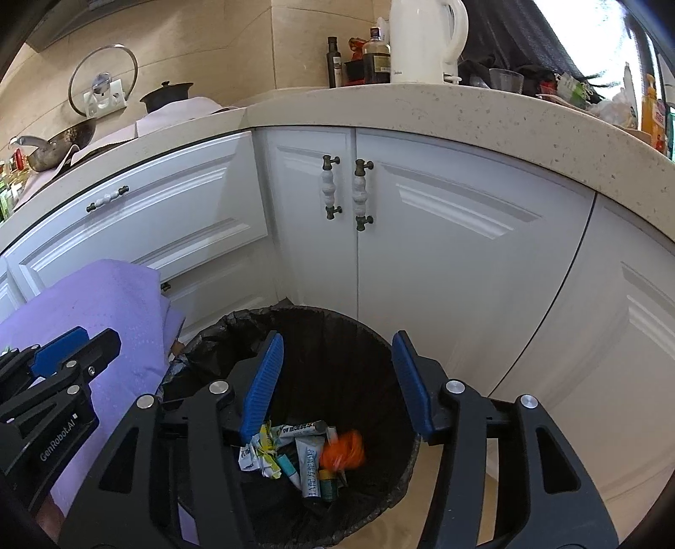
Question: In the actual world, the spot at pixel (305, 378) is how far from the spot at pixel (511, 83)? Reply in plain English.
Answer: From the spot at pixel (305, 378) to the spot at pixel (511, 83) it is 27.1 inches.

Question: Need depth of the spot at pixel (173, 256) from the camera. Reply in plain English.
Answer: The distance from the camera to the spot at pixel (173, 256) is 22.8 inches.

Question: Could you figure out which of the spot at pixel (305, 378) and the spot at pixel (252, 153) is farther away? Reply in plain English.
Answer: Between the spot at pixel (305, 378) and the spot at pixel (252, 153), the more distant from the lens is the spot at pixel (252, 153).

